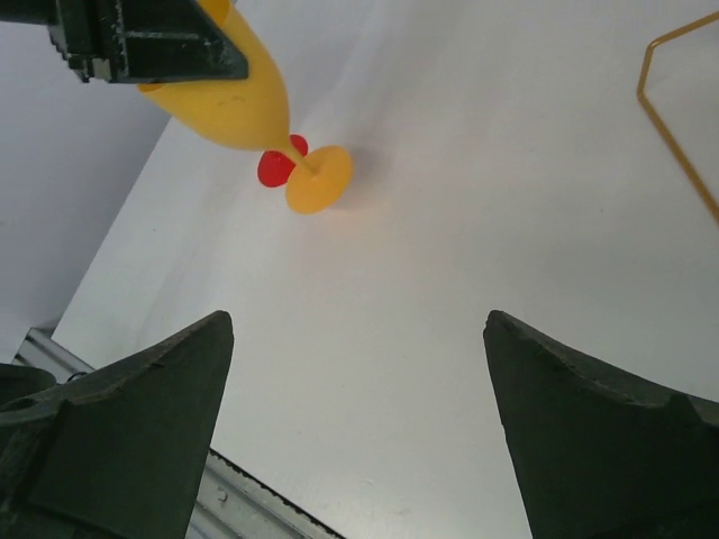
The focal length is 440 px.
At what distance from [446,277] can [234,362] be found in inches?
9.08

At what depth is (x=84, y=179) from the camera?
2.245 feet

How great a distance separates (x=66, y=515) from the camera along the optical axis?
0.07 m

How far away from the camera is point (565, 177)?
0.35m

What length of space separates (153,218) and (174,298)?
160mm

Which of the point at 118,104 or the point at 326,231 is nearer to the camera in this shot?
the point at 326,231

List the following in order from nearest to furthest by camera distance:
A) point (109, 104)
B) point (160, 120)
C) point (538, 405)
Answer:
point (538, 405) → point (109, 104) → point (160, 120)

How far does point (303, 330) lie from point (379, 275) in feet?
0.29

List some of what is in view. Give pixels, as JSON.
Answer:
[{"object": "yellow wine glass", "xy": [230, 94]}, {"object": "red glass", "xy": [272, 168]}]

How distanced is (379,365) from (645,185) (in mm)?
245

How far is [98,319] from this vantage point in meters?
0.59

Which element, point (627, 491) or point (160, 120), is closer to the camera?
point (627, 491)

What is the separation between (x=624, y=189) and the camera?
325mm

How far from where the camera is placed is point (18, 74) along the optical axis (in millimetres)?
596

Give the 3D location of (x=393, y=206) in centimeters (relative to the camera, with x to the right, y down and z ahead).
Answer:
(2.9, -6.1, 42.4)

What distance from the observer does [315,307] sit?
421 mm

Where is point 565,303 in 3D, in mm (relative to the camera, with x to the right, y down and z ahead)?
(146, 25, 314)

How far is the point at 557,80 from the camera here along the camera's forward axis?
1.282ft
